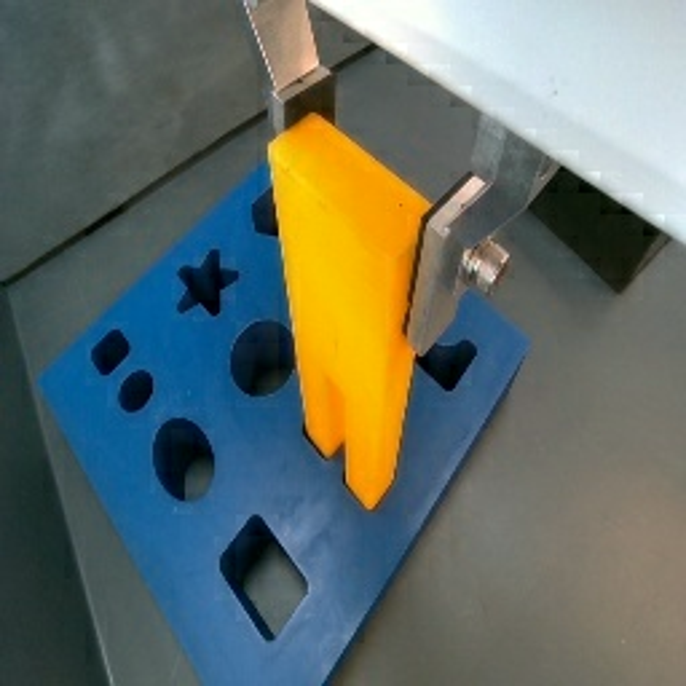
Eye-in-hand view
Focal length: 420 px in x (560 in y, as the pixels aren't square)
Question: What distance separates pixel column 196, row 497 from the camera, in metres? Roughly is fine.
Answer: Depth: 0.29 m.

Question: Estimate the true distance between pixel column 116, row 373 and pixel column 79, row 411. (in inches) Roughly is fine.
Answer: About 1 in.

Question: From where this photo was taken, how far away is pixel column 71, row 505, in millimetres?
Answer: About 290 mm from the camera.

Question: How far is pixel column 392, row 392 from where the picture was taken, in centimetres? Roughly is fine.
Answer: Roughly 16 cm from the viewpoint.

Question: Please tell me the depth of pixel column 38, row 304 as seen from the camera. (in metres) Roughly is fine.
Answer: It's roughly 0.36 m from the lens.

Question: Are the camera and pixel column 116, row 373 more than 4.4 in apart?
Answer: Yes.

